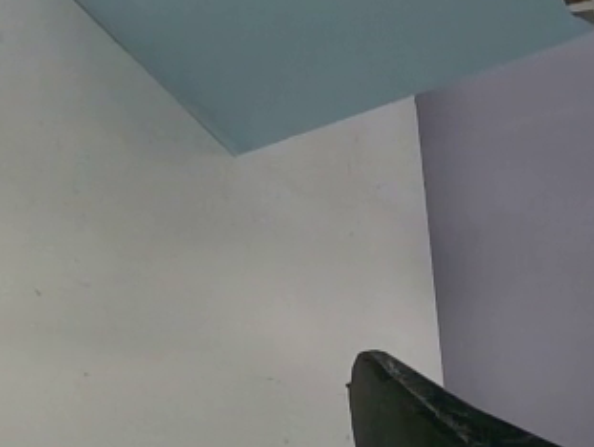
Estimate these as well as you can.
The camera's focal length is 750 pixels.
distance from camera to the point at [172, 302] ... 51.1 cm
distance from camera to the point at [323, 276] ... 69.5 cm
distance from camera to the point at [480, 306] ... 93.4 cm
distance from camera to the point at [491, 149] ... 96.3 cm
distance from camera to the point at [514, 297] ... 91.8 cm
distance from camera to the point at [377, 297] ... 77.9 cm
